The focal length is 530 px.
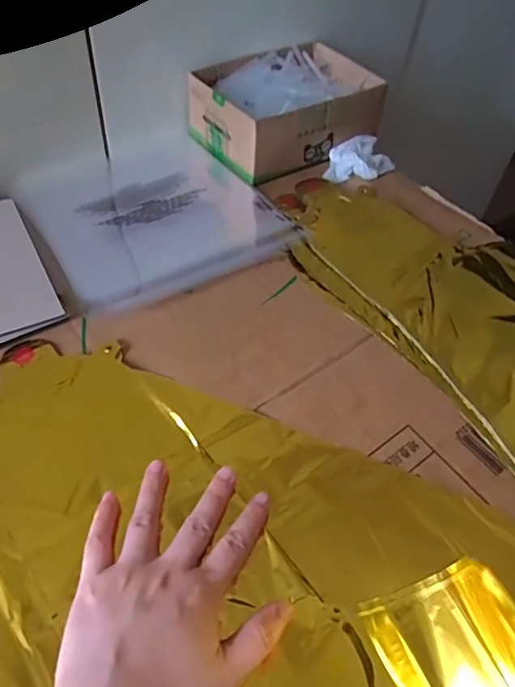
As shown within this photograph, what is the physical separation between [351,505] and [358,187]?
1.171ft

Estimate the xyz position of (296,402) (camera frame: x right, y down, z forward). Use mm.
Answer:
(30, 44, 399)

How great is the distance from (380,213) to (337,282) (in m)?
0.119

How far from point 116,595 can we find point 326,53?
0.627 metres

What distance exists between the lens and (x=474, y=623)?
0.939 feet

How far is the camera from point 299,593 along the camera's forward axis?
0.315 metres

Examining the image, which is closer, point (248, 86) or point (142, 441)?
point (142, 441)

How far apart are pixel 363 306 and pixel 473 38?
96.4cm

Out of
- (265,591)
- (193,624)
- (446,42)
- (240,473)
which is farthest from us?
(446,42)

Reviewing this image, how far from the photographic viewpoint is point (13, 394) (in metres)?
0.380

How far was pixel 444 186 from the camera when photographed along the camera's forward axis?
1.379 m

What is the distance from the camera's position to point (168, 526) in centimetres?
33.3

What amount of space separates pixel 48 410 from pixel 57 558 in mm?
104

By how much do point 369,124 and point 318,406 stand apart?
0.375 metres

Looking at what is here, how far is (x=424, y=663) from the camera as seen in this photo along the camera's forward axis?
29.4cm

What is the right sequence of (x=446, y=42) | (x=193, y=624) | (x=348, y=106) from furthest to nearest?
1. (x=446, y=42)
2. (x=348, y=106)
3. (x=193, y=624)

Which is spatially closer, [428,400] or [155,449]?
[155,449]

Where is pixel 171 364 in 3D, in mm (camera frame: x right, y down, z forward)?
(-66, 16, 405)

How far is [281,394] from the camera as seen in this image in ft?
1.315

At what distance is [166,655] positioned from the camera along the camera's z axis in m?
0.261

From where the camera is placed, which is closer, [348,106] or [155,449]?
[155,449]

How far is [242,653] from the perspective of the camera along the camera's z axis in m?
0.276

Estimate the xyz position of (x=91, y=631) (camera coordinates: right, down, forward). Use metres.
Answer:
(-0.086, 0.148, 0.274)
